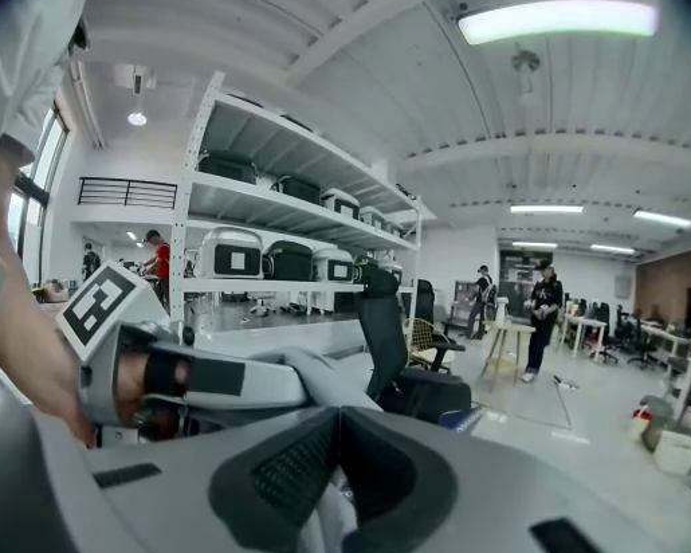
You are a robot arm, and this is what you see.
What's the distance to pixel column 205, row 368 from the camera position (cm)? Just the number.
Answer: 9.5
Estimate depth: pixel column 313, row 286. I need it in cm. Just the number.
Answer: 105.4
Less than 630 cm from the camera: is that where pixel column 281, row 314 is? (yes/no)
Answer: Yes.
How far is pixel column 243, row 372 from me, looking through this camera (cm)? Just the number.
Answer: 10.1
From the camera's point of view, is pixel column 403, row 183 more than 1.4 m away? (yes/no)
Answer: Yes.
